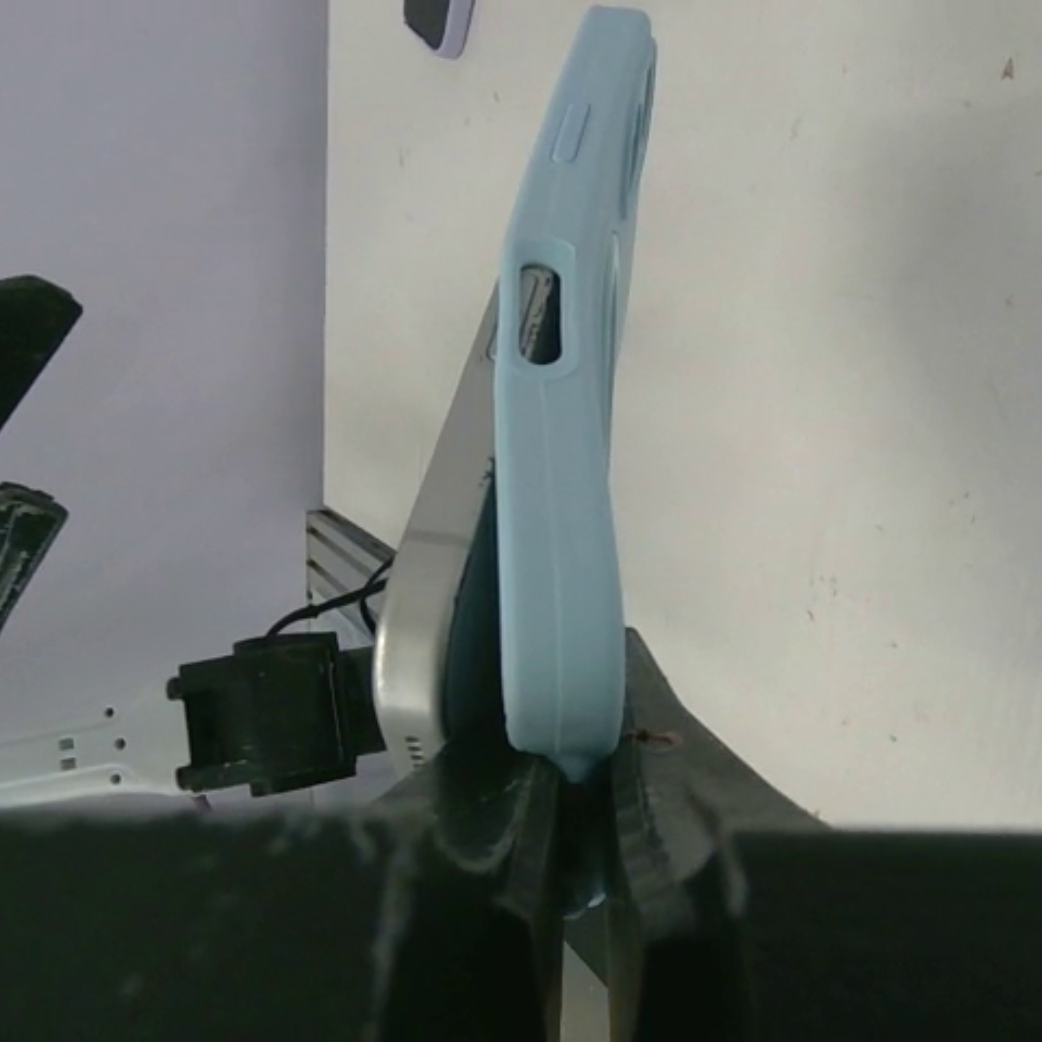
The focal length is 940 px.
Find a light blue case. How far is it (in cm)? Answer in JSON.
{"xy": [576, 200], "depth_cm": 12.0}
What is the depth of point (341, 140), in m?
0.688
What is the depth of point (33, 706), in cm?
73.4
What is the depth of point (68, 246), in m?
0.669
